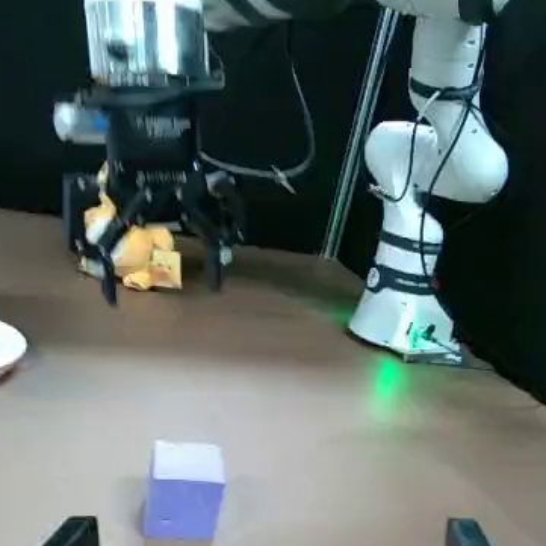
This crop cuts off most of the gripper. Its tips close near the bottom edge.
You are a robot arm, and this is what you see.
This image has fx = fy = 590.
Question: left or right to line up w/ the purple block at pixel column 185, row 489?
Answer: Pretty sure it's left.

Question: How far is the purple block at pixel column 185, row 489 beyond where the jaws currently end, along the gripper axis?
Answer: 31.0 centimeters forward.

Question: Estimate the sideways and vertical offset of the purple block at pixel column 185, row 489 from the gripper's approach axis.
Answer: It's 9.6 centimeters left and 11.5 centimeters down in the gripper's frame.

